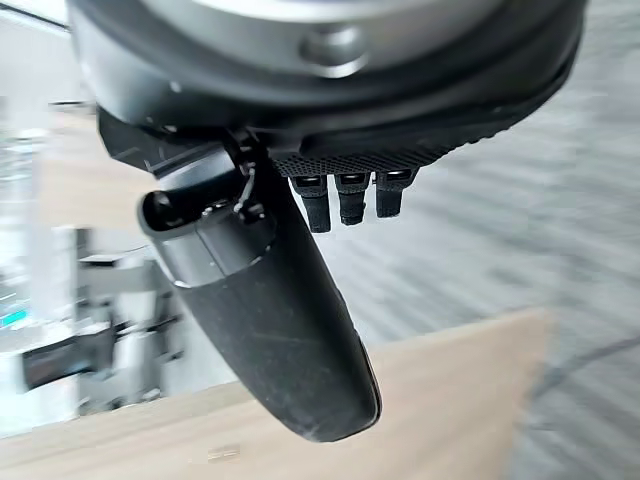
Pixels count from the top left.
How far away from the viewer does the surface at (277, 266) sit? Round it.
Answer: 6 centimeters
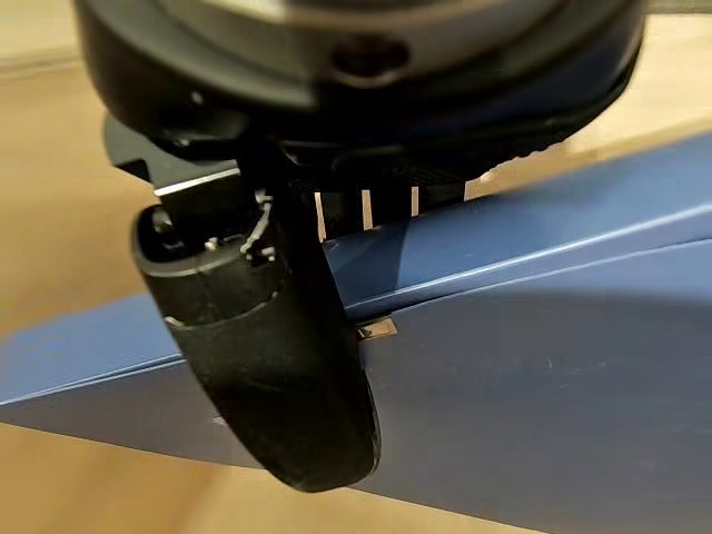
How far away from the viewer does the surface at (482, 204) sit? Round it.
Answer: 8 centimeters
